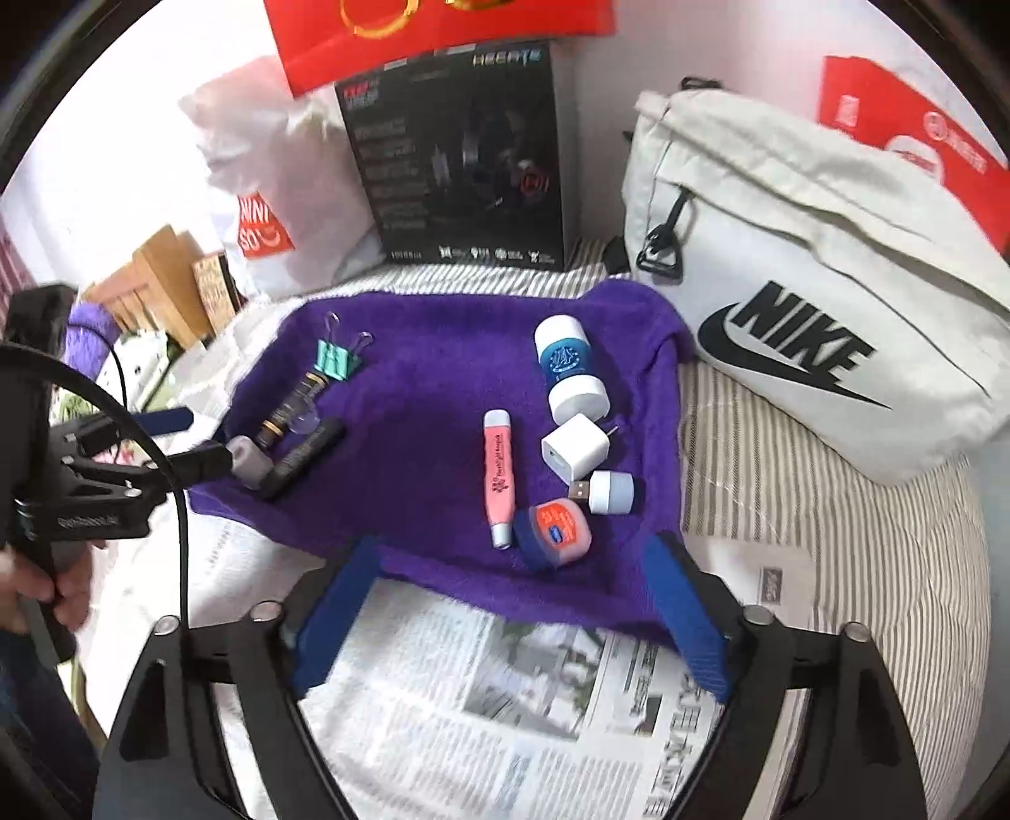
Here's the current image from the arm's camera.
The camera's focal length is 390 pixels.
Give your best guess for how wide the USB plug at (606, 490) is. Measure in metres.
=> 0.023 m.
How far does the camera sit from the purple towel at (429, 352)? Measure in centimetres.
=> 30.7 cm.
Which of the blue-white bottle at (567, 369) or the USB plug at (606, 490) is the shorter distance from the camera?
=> The USB plug.
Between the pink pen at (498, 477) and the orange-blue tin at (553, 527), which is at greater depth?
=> The pink pen.
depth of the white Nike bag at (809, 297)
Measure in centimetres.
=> 17.1 cm.
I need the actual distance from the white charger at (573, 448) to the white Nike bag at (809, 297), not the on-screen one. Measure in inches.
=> 6.8 in.
